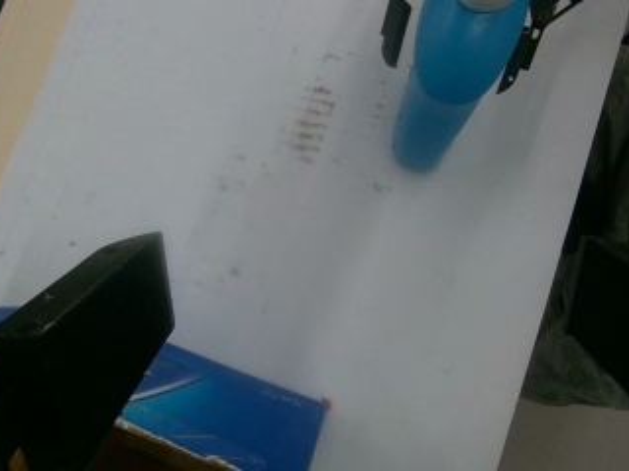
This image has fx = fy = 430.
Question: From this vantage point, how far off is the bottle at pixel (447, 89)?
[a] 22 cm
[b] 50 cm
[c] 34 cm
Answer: a

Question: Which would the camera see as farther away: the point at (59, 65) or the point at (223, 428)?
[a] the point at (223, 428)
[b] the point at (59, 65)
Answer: b

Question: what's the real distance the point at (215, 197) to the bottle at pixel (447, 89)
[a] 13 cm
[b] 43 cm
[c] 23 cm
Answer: c

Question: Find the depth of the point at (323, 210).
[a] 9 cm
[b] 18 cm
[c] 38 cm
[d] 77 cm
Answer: c

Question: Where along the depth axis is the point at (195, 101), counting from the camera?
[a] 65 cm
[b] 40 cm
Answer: b

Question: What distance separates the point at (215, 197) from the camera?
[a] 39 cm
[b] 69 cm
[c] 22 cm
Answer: a

